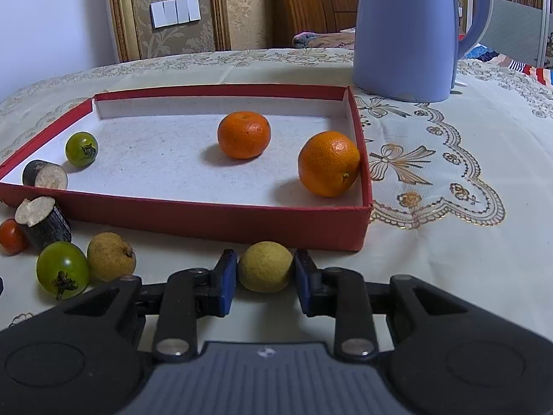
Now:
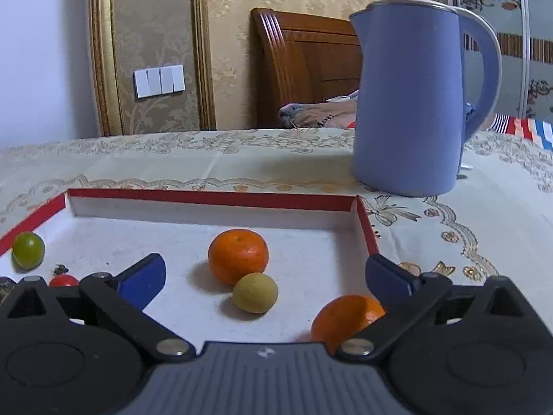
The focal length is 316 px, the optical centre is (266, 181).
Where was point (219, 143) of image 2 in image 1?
[232, 59]
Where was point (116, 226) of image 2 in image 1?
[138, 121]
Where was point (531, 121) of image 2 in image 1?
[546, 71]
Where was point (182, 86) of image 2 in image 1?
[198, 16]
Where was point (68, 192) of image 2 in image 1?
[95, 97]
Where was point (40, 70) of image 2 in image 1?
[58, 10]
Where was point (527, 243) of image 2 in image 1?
[511, 148]
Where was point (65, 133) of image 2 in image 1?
[85, 64]
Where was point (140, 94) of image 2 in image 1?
[157, 24]
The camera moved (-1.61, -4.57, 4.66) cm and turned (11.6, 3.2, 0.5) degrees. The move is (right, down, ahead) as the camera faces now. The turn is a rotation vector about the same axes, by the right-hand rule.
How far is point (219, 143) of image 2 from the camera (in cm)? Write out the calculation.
In image 1: (232, 59)
Lens distortion: too large to triangulate
Depth ~ 56.2 cm
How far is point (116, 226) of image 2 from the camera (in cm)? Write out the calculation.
In image 1: (138, 121)
Lens distortion: too large to triangulate
Depth ~ 29.8 cm
